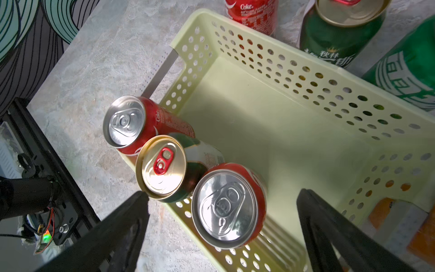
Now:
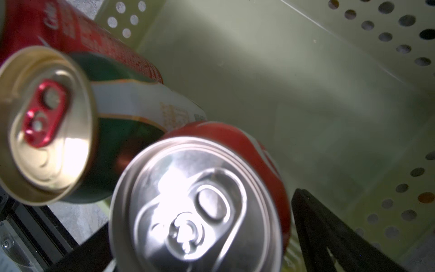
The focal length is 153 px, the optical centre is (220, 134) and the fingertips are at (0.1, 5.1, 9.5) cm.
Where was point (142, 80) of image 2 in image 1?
[197, 143]
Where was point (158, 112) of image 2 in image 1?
[204, 157]
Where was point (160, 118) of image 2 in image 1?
[205, 160]
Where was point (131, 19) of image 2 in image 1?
[177, 99]
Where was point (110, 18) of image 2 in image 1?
[167, 101]
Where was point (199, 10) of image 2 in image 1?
[217, 91]
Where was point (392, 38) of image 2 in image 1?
[342, 117]
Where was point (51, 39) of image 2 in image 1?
[157, 126]
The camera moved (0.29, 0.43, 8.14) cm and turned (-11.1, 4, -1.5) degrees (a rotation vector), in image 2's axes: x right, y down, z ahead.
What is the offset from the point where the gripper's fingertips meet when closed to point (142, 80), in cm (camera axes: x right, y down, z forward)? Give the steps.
Same point in image 1: (197, 143)
Lens distortion: small
Without the rotation = (197, 143) rotated by (11.1, -4, 1.5) degrees = (186, 112)
Shift in x = 186 - 142 = 44 px
Pixels from centre = 186 - 220 = -34 px
Depth = (focal length · move right - pixels from centre · move ahead) / shift = (153 · 0.29 - (-34) · 8.14) / 44 = (44.37 - (-276.76)) / 44 = 321.13 / 44 = 7.3 cm
Right of the camera ≈ -3.7 cm
Down from the camera ≈ -2.4 cm
Offset = (right, down, depth) - fingertips = (-3.7, -2.4, 7.3) - (0.1, 5.1, 9.5) = (-3.8, -7.5, -2.2) cm
Would closing now pinch that exact spot? no
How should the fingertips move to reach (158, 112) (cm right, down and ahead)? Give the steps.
Same point in image 1: (204, 157)
Lens distortion: small
Without the rotation = (204, 157) rotated by (11.1, -4, 1.5) degrees = (193, 127)
Shift in x = 193 - 158 = 35 px
Pixels from centre = 193 - 220 = -27 px
Depth = (focal length · move right - pixels from centre · move ahead) / shift = (153 · 0.29 - (-27) · 8.14) / 35 = (44.37 - (-219.78)) / 35 = 264.15 / 35 = 7.5 cm
Right of the camera = (x - centre x) · depth / focal length = (158 - 220) · 7.5 / 153 = -3.0 cm
Down from the camera = (y - centre y) · depth / focal length = (112 - 134) · 7.5 / 153 = -1.1 cm
Offset = (right, down, depth) - fingertips = (-3.0, -1.1, 7.5) - (0.1, 5.1, 9.5) = (-3.1, -6.2, -2.0) cm
Would closing now pinch that exact spot? no
